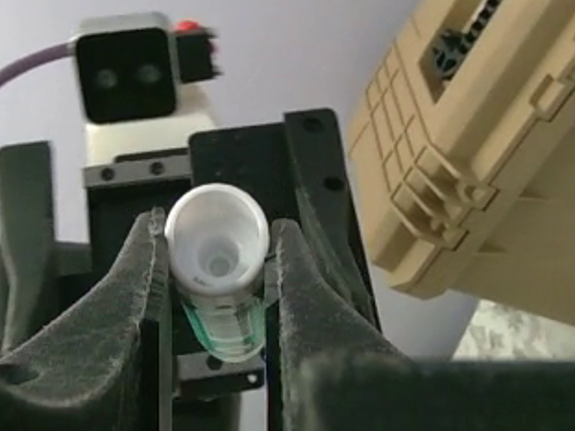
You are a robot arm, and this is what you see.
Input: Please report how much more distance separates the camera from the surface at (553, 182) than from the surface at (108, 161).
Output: ~224 mm
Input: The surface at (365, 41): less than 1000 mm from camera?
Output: yes
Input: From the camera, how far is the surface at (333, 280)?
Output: ~210 mm
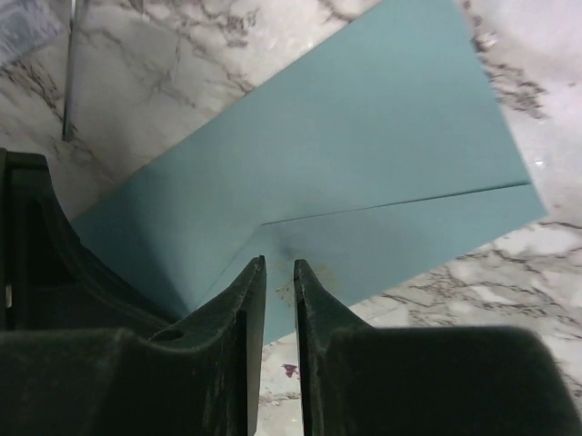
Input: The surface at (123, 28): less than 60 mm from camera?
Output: no
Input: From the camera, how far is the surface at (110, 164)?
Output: ~168 mm
